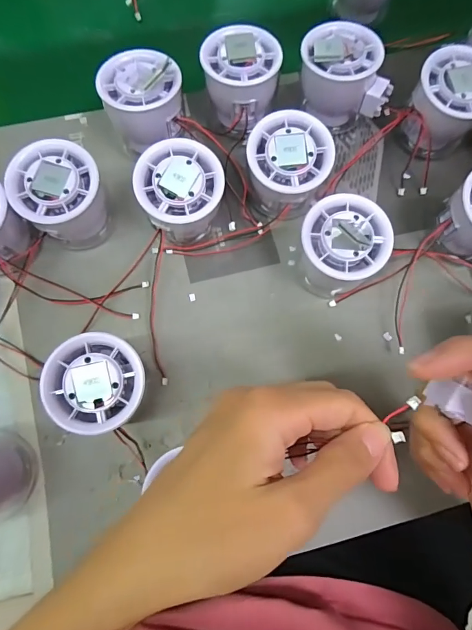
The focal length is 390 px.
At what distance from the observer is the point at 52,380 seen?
22.7 cm

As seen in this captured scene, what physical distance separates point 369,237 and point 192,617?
0.342 meters

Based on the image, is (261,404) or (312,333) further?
(312,333)

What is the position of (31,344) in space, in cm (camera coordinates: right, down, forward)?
(-14.6, 2.1, 28.2)

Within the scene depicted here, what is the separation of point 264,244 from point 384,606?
354mm

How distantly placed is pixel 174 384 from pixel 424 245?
0.206 meters

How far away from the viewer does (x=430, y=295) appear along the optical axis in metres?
0.295

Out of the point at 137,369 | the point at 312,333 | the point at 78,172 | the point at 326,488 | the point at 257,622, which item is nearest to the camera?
the point at 326,488

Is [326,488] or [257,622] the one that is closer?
[326,488]

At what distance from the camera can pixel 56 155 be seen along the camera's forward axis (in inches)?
10.10

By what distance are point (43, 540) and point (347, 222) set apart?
28.4 cm

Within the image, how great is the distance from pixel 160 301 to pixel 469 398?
20.6 cm

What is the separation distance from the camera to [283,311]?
293 mm

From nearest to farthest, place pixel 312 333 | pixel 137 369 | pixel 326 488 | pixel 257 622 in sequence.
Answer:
pixel 326 488
pixel 137 369
pixel 312 333
pixel 257 622

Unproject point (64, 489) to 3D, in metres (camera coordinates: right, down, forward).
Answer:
(-0.116, 0.118, 0.264)

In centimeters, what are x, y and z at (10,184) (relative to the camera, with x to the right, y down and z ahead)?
(-14.3, -8.3, 25.1)

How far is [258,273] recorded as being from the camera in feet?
0.982

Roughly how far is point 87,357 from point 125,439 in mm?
61

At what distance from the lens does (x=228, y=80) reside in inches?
10.95

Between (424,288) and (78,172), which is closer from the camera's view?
(78,172)

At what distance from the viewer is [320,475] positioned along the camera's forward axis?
148mm

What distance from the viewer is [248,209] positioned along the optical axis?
0.306m

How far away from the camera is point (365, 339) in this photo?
0.289 meters
